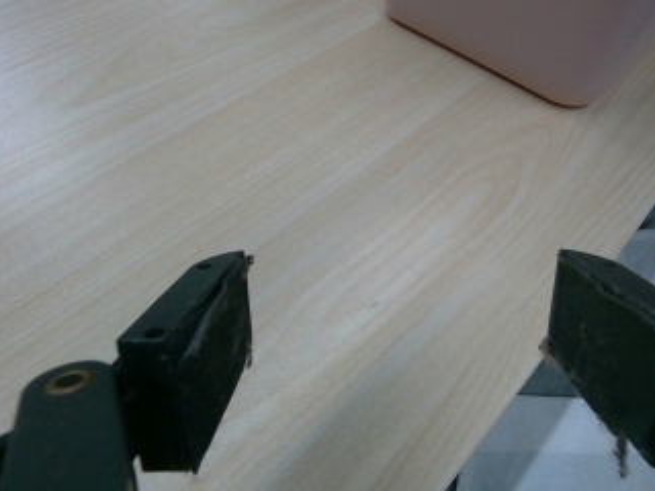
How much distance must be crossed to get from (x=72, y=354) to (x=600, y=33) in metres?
0.254

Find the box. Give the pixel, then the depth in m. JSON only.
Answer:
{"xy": [549, 46], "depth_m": 0.212}

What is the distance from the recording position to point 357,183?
0.204 m

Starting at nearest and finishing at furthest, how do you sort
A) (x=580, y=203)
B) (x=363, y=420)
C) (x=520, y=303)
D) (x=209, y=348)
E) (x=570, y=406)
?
(x=209, y=348) < (x=363, y=420) < (x=520, y=303) < (x=580, y=203) < (x=570, y=406)

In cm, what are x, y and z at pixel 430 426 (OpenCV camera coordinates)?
(3.4, 6.0, 14.4)

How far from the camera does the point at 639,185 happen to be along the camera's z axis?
202 mm

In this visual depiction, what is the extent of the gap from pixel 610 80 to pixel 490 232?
0.371ft

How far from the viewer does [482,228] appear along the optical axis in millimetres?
189

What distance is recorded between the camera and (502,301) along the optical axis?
169 millimetres

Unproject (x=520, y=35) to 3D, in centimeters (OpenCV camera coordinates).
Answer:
(10.0, -10.8, 22.0)

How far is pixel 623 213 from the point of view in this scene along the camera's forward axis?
192 mm

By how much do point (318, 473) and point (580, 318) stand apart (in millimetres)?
94

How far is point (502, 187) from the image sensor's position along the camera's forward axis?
20.1cm

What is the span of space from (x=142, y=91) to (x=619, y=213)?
24.4cm

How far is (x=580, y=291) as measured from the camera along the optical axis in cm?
8.4

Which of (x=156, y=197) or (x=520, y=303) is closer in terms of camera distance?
(x=520, y=303)

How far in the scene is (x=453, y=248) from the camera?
183mm

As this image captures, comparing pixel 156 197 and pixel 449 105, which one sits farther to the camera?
pixel 449 105
